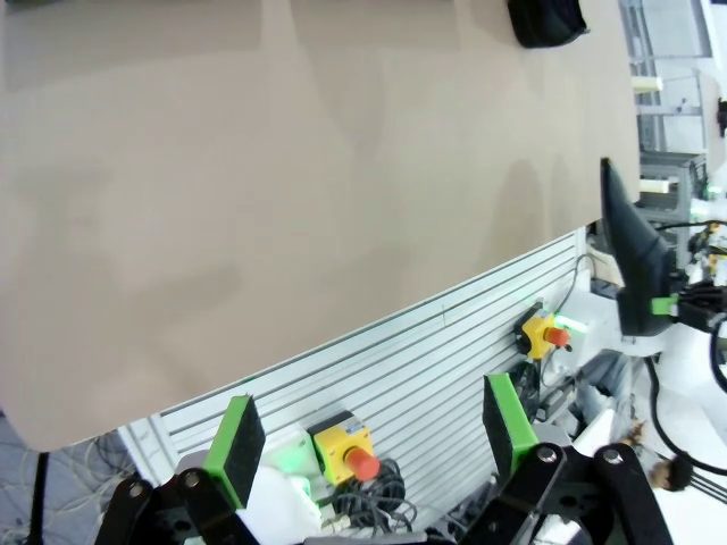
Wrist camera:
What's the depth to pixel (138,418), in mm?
Approximately 300 millimetres.
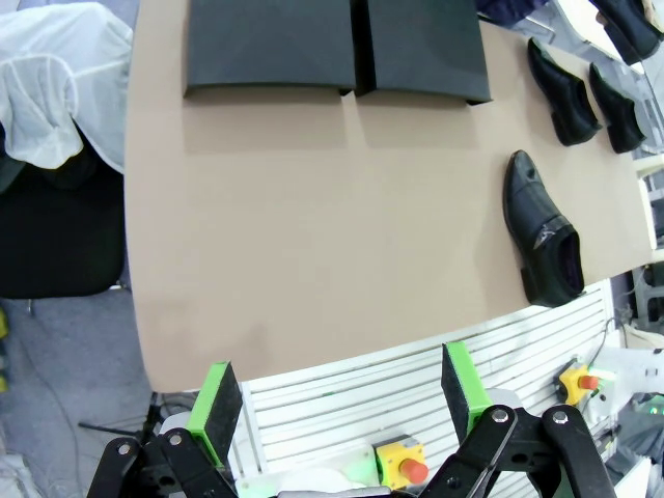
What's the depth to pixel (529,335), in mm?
Approximately 758 millimetres.
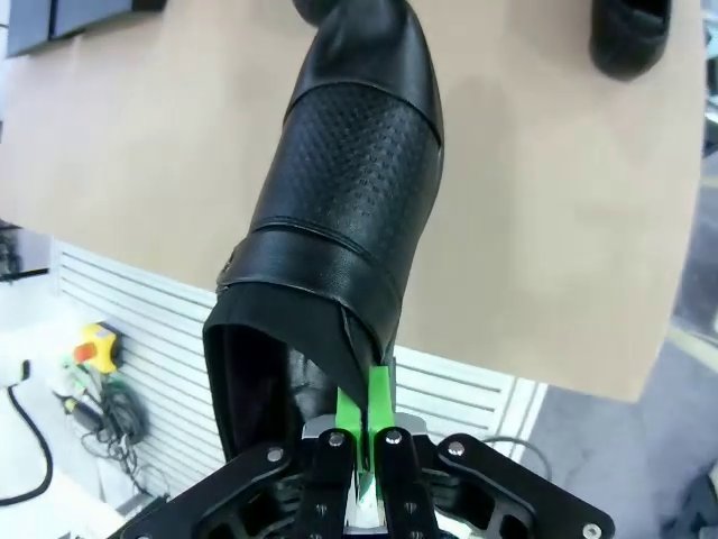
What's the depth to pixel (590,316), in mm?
Approximately 341 millimetres.
